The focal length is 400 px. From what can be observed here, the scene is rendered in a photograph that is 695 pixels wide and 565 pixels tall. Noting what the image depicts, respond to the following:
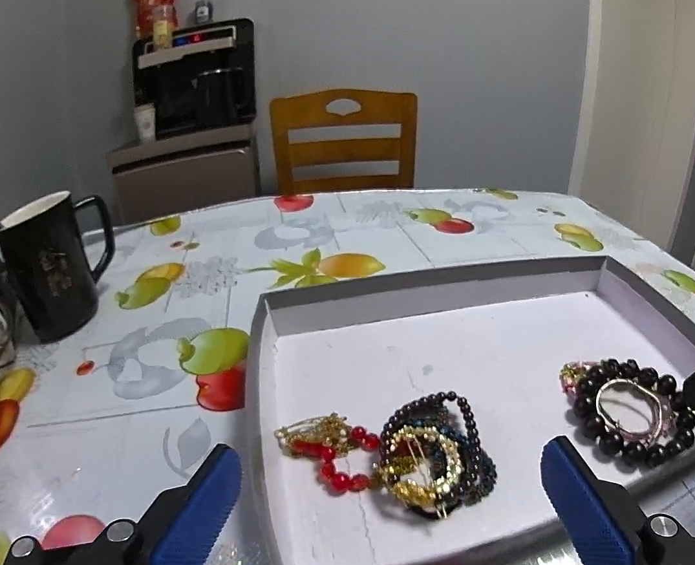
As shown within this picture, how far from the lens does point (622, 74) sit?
132.9 cm

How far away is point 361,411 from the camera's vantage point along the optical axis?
212mm

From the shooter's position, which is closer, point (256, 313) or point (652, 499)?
point (652, 499)

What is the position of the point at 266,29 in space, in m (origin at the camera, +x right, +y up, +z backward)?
(-0.285, 0.833, -1.096)

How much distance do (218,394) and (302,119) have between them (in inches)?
38.37

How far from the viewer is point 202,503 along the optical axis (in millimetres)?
84

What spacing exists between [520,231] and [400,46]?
105.5 cm

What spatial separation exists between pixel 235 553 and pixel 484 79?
5.035 feet

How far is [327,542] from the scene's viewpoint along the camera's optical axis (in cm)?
14.4

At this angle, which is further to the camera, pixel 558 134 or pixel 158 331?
pixel 558 134

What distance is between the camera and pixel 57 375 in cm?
25.1

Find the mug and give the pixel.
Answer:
(50,273)

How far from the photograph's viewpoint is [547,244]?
1.370 ft

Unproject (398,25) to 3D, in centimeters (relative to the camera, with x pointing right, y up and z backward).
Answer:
(14.2, 88.6, -115.0)

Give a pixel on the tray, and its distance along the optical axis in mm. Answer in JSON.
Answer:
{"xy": [432, 299], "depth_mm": 287}

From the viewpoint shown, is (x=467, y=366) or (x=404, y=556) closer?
(x=404, y=556)

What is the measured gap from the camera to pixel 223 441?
19.9 centimetres

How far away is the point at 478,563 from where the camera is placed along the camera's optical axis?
12.4 cm
